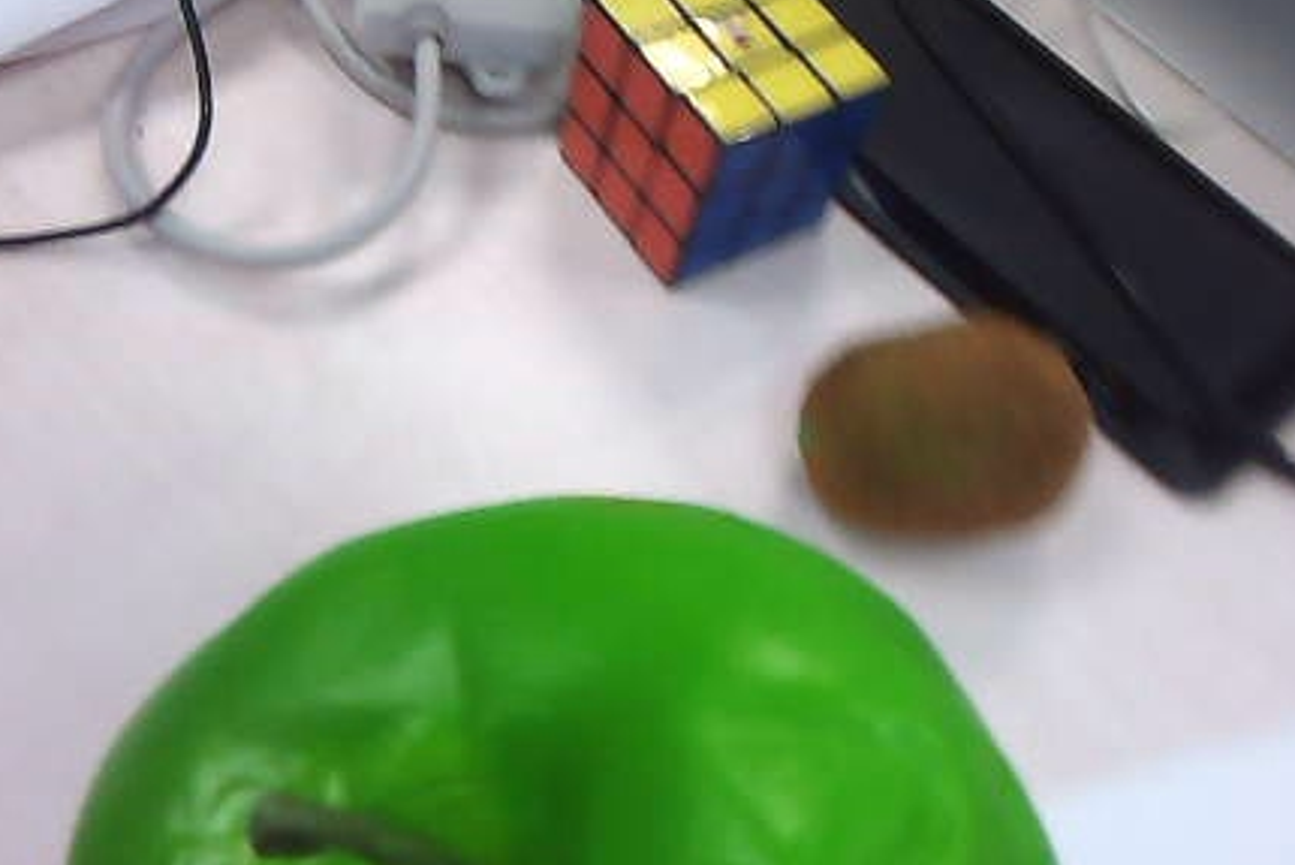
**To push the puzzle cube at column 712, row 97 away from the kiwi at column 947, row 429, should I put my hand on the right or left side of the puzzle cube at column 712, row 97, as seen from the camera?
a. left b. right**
b

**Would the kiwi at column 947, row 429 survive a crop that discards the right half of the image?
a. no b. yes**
a

